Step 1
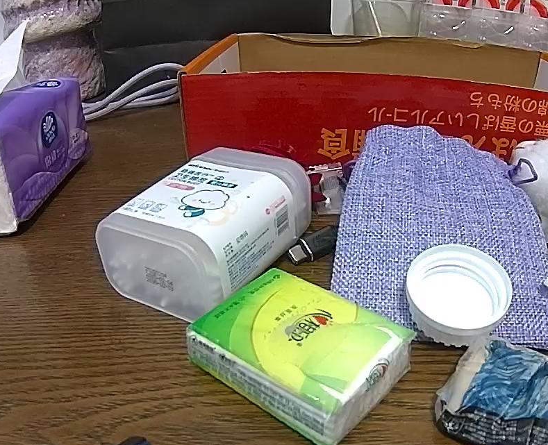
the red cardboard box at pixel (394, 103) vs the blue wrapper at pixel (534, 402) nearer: blue wrapper
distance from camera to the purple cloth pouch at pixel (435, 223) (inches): 8.9
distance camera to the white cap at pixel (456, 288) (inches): 7.3
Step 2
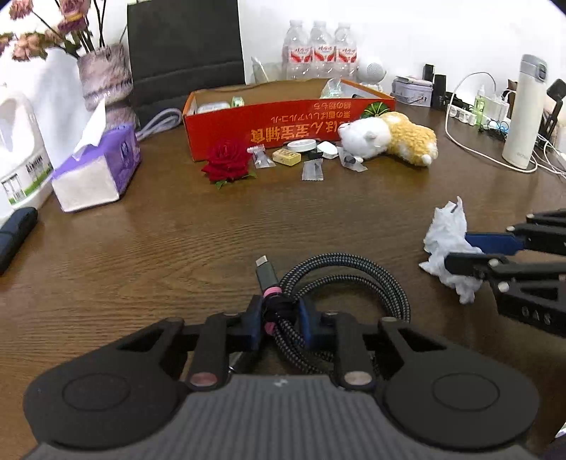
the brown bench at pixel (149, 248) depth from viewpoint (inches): 8.8
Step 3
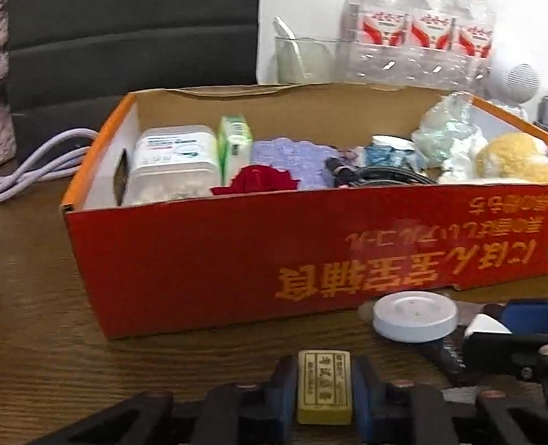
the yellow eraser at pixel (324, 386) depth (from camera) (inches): 5.1
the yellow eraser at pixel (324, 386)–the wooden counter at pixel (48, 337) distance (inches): 5.6
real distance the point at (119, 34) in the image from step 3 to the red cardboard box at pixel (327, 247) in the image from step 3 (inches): 11.9
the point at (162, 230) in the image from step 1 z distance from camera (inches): 7.9
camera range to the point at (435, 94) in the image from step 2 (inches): 23.6
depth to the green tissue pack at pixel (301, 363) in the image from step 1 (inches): 6.2
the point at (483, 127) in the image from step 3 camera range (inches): 13.8
